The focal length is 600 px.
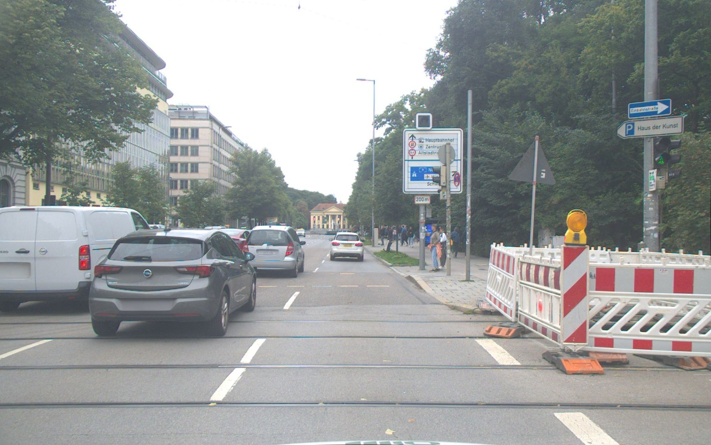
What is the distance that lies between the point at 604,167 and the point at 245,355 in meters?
22.2

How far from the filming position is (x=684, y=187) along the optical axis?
16.0 meters

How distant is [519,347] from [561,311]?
696 millimetres

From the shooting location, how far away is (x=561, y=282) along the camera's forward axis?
23.4 ft

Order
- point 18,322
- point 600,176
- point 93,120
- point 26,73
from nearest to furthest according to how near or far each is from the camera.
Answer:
1. point 18,322
2. point 26,73
3. point 600,176
4. point 93,120

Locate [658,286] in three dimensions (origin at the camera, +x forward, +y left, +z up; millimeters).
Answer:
(6448, -3202, -693)

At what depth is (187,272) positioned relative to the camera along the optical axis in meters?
7.41

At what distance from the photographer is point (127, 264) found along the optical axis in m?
7.29

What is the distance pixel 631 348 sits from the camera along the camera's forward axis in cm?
655

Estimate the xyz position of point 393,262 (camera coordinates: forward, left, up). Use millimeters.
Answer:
(26890, -1429, -1869)

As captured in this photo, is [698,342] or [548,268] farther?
[548,268]

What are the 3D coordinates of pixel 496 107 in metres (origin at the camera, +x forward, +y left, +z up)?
(31.29, -7.08, 5.55)

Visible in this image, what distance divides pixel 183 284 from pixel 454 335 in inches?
150

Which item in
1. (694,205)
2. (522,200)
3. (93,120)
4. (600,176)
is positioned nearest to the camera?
(694,205)

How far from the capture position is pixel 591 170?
25154mm

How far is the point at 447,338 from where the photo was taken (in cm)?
820

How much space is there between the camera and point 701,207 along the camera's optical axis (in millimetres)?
15681

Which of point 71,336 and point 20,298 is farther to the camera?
point 20,298

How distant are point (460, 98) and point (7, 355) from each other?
95.3 ft

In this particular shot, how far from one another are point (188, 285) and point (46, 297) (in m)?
3.60

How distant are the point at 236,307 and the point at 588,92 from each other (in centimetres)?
3261

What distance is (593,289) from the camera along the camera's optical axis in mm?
6607

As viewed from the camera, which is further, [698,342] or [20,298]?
[20,298]
